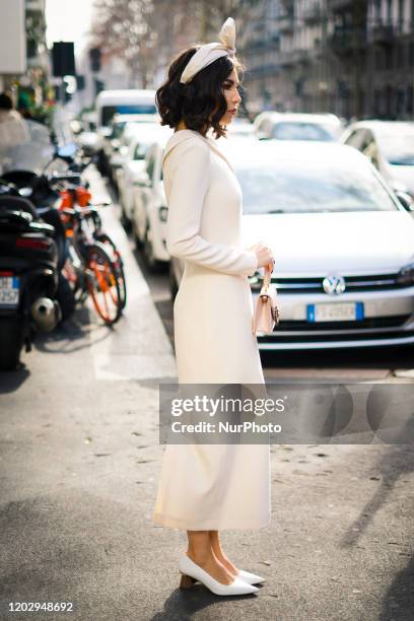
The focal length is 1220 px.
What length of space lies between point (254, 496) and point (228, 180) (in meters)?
1.08

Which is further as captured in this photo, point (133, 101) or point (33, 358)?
point (133, 101)

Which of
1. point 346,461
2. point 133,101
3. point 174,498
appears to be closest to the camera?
point 174,498

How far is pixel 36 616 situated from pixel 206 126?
68.2 inches

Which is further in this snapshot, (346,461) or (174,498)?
(346,461)

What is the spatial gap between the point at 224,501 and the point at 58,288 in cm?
543

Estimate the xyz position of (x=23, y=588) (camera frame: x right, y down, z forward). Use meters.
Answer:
(-0.65, 0.98, 4.33)

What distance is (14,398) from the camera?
24.6 feet

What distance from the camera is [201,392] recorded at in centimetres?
421

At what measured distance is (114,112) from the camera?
121 ft

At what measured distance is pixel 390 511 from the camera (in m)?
5.16

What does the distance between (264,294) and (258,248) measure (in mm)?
162

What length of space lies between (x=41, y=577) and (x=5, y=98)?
33.6 feet

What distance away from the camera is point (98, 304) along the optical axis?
10367 mm

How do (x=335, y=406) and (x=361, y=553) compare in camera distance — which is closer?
(x=361, y=553)

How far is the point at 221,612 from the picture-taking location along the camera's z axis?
4.10m

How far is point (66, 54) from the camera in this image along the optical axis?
2289cm

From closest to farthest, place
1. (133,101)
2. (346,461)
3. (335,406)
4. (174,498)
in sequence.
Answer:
(174,498) → (346,461) → (335,406) → (133,101)

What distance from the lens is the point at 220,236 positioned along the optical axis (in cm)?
411

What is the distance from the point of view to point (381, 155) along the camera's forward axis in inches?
667

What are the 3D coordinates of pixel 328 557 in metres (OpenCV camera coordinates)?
(0.46, 0.94, 4.62)

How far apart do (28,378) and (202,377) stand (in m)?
4.08

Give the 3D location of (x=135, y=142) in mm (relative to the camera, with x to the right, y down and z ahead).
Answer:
(-1136, -2668, 19375)
